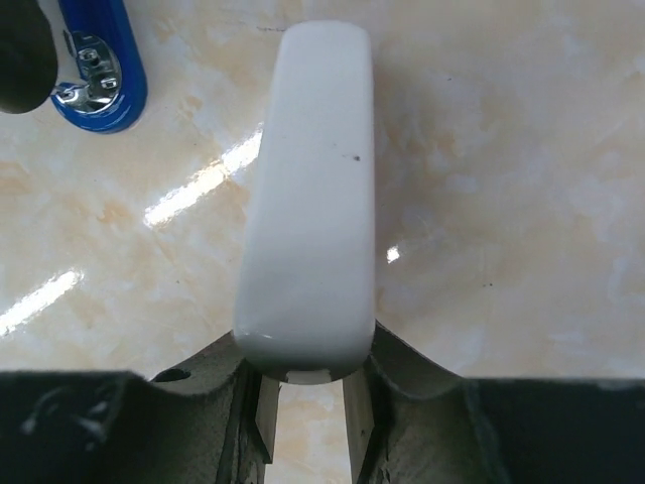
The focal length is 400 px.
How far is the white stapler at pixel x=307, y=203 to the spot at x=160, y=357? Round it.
about 0.14 m
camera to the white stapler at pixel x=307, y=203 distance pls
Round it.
about 0.09 m
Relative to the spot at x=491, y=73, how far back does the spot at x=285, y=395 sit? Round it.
about 0.04 m
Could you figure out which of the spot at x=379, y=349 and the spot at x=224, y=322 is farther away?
the spot at x=224, y=322
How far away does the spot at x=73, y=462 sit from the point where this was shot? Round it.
about 0.03 m
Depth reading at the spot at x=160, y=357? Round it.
about 0.19 m
